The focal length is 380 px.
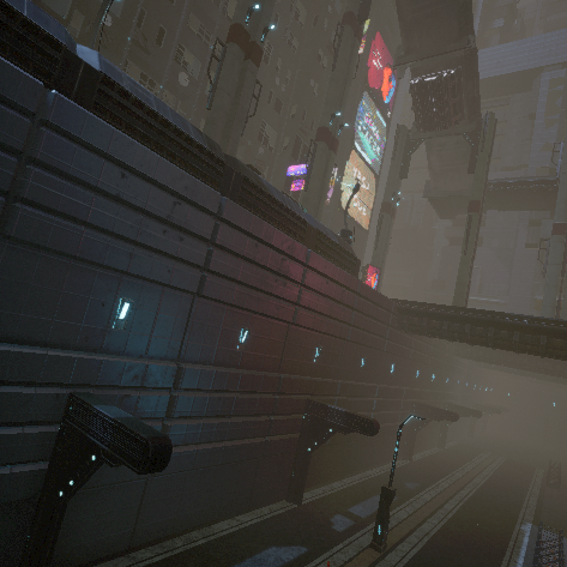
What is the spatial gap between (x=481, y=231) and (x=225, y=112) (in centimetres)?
4530

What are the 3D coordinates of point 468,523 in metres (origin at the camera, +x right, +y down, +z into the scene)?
(10.15, 13.30, 21.84)

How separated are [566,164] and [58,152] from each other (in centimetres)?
3966

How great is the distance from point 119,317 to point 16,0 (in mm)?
7947

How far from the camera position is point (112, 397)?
417 inches

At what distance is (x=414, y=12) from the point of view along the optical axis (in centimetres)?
2999

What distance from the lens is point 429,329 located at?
1081 inches

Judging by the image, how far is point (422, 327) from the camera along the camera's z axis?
27291 mm

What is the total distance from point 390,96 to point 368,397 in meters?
38.6

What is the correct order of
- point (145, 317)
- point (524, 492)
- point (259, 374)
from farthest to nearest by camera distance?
1. point (524, 492)
2. point (259, 374)
3. point (145, 317)

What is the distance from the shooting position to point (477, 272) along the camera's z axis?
171ft

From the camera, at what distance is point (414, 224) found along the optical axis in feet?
212

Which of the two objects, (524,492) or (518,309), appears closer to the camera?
(524,492)

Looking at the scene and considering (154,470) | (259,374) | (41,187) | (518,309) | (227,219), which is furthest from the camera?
(518,309)

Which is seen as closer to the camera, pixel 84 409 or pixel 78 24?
pixel 84 409

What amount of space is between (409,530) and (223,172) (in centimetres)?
1859

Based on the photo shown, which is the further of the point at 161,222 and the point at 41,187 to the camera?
the point at 161,222

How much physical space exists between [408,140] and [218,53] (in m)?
20.1

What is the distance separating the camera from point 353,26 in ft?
91.6

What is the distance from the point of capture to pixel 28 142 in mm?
8663

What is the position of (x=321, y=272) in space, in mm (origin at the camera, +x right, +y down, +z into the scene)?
(1861, -526, 19296)

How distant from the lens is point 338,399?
72.8 feet

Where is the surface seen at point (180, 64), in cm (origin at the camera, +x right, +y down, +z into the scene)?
(-675, -1424, 2461)
